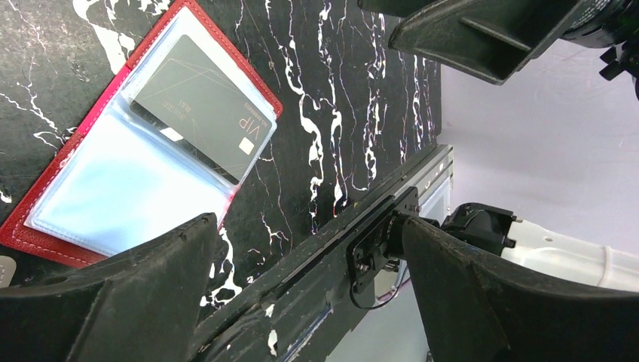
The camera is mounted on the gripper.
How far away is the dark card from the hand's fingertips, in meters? 0.105 meters
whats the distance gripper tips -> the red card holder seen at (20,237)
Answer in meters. 0.128 meters
